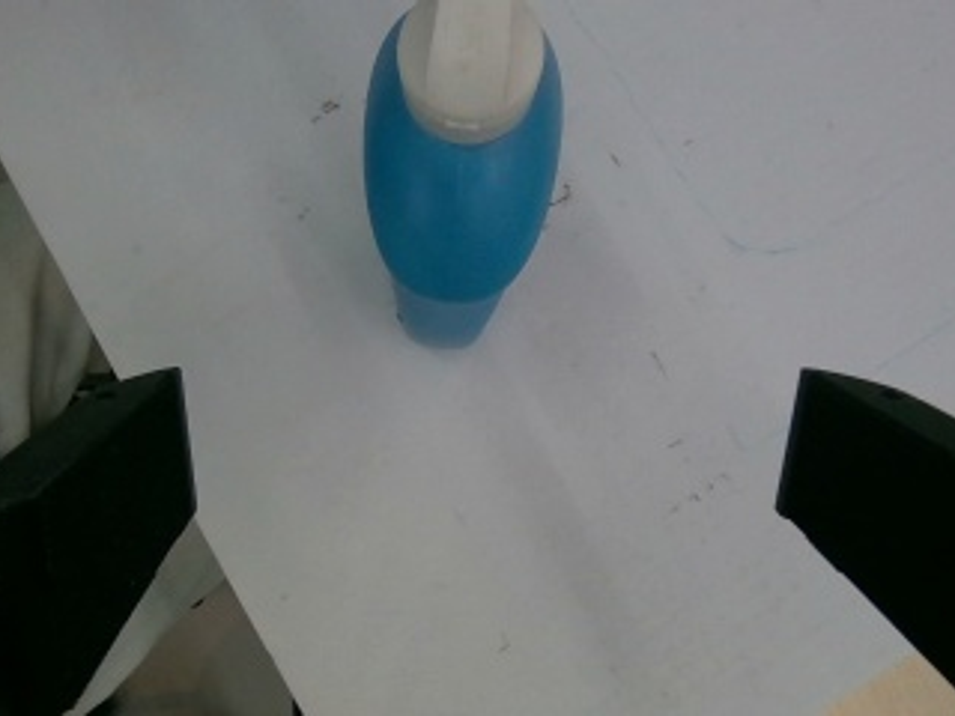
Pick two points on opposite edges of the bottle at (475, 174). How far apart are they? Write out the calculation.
Actual span: about 5.0 cm
Opposite edges: (365, 174), (556, 174)
Span in pixels = 556 - 365 = 191 px
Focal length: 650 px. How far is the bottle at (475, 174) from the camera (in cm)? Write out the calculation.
Distance from the camera = focal length * actual span / span in pixels = 650 * 5.0 / 191 = 17.0 cm
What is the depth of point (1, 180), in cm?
102.0
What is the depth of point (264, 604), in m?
0.316
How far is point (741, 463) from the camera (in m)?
0.319
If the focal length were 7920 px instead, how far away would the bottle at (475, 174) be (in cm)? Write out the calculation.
Distance from the camera = focal length * actual span / span in pixels = 7920 * 5.0 / 191 = 207.3 cm
